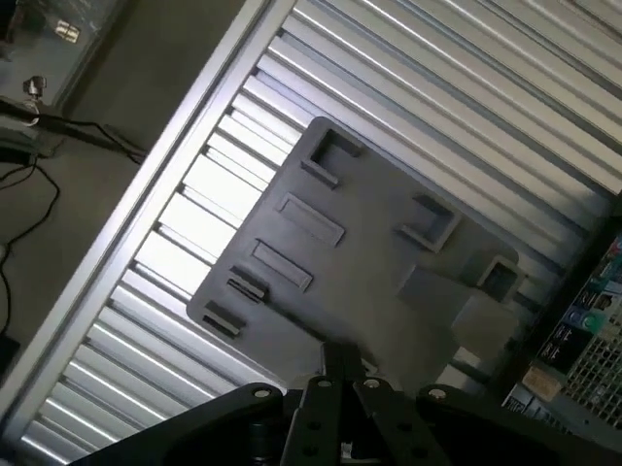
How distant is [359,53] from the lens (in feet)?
1.092

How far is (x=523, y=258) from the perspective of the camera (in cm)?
33.7

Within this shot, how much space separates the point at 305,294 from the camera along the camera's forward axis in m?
0.327

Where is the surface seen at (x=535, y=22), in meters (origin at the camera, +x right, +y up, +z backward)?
(0.200, 0.191, -0.336)

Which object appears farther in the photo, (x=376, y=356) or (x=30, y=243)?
(x=30, y=243)

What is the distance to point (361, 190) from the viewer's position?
12.83 inches

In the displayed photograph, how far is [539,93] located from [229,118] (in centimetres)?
27.5

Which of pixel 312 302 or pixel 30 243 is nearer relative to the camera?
pixel 312 302

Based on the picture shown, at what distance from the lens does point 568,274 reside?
1.068 ft

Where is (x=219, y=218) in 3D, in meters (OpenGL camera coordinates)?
(-0.080, 0.016, -0.334)

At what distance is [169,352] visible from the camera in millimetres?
337

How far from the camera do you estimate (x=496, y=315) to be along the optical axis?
0.629 feet

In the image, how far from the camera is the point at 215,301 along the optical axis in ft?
1.075

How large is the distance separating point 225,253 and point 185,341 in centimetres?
8.7

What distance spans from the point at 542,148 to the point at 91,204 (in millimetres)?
1235

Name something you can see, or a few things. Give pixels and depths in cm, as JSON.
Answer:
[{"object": "fixture plate", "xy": [369, 251], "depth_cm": 32.7}]

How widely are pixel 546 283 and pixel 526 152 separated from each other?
0.387ft
